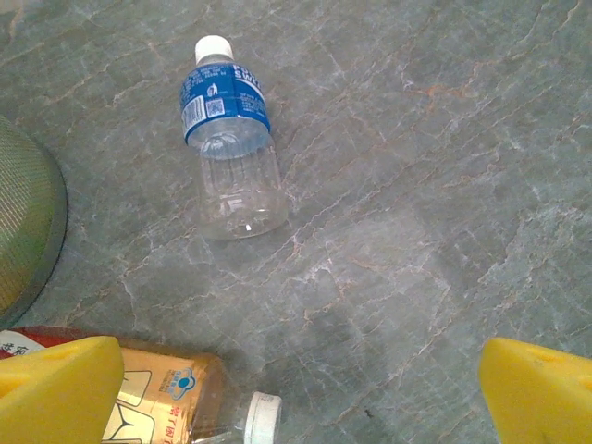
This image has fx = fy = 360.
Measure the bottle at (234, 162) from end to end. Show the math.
Physical span ~ 16.4 cm
Edge pixels: (210, 35), (248, 236)
Apparent span = sqrt((248 - 210)**2 + (236 - 35)**2) = 205 px
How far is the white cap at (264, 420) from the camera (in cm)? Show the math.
Physical span ~ 1.8 cm
Edge pixels: (246, 416), (277, 423)
Apparent span = sqrt((277 - 246)**2 + (423 - 416)**2) = 32 px
Depth = focal length * physical span / apparent span = 360 * 1.8 / 32 = 20.2 cm
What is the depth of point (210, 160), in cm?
24.0
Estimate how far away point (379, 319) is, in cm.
26.0
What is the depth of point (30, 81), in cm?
34.8
